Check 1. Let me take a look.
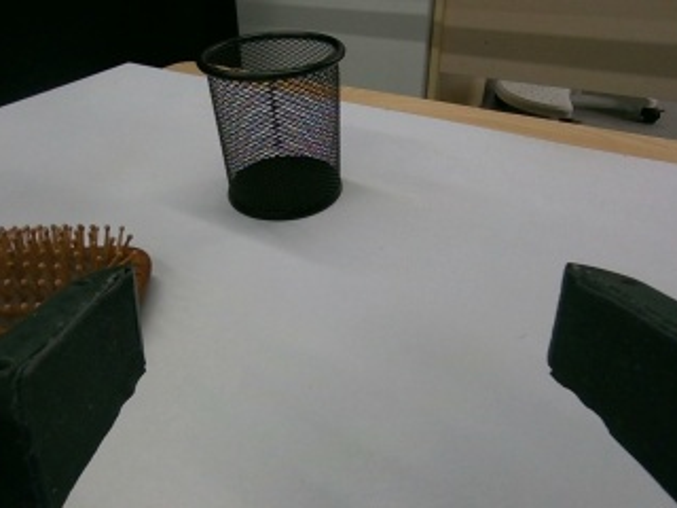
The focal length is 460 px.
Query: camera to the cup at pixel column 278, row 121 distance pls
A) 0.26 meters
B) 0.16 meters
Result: A
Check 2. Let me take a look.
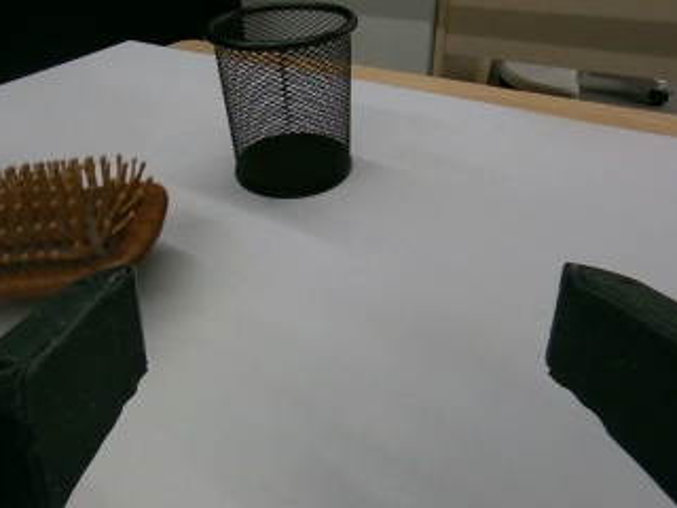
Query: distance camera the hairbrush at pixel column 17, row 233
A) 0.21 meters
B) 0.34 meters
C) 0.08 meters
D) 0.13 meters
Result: A
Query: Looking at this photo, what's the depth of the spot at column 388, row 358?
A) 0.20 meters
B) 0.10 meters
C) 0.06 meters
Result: A
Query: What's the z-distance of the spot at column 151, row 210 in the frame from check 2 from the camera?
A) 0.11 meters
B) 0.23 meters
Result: B
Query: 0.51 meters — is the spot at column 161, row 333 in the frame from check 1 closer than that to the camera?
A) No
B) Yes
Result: B
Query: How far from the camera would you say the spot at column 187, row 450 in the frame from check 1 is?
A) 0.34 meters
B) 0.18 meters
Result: B
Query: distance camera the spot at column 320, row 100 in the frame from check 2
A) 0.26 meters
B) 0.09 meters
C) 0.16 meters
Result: A
